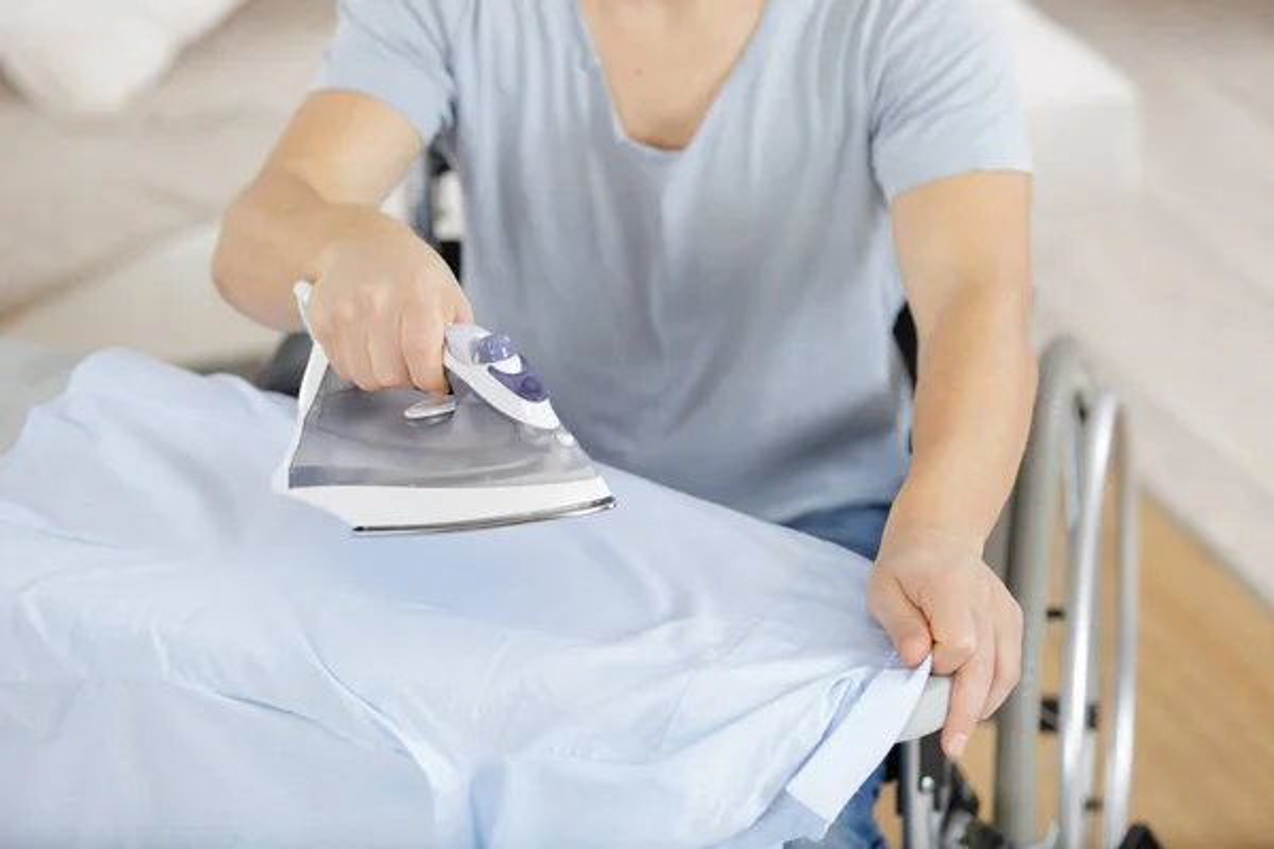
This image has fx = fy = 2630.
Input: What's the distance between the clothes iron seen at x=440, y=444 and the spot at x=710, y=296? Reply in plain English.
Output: My estimate is 0.55 m.
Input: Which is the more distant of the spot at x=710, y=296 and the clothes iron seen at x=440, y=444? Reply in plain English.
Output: The spot at x=710, y=296, it's more distant.
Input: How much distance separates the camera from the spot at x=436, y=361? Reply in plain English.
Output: It's about 2.05 m away.
